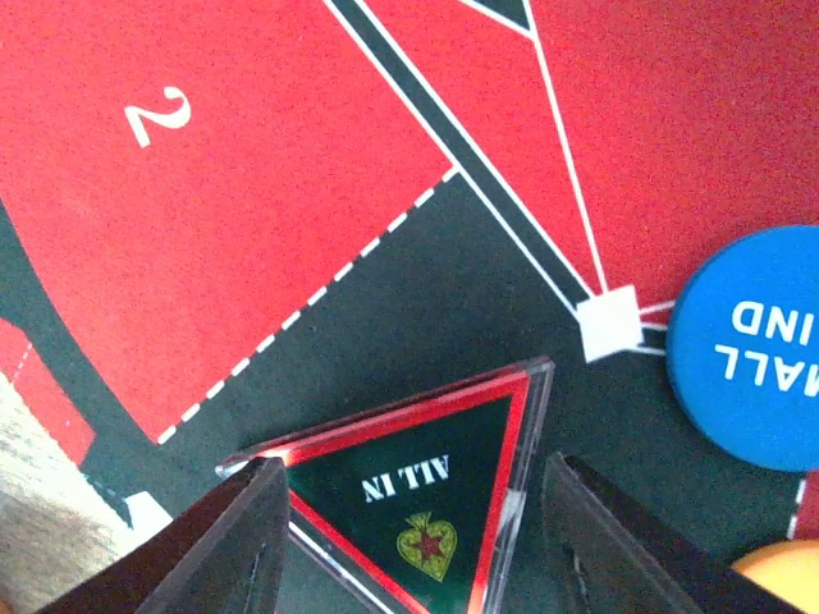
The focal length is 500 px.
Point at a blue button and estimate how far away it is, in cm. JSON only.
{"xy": [744, 329], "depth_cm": 9.7}
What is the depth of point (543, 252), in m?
0.103
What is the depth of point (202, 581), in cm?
6.1
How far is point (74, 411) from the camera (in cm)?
11.1
